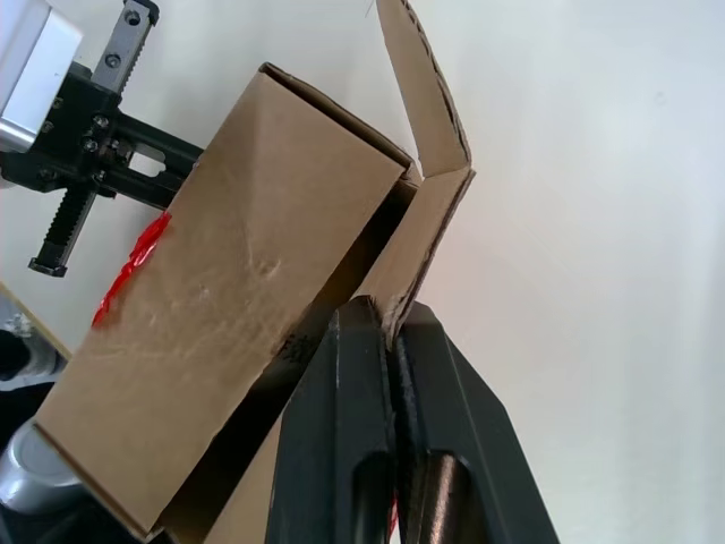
Estimate the camera's range to point (61, 438).
Around 127mm.

depth of point (135, 348)
Around 127mm.

what depth is point (244, 346) at
Around 117mm.

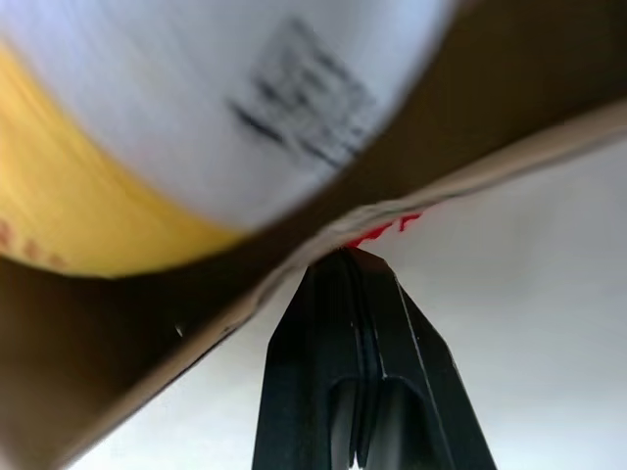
Estimate the camera's range to point (361, 444).
Around 64mm.

depth of point (438, 353)
Around 64mm.

what depth is point (396, 301) at
Around 71mm.

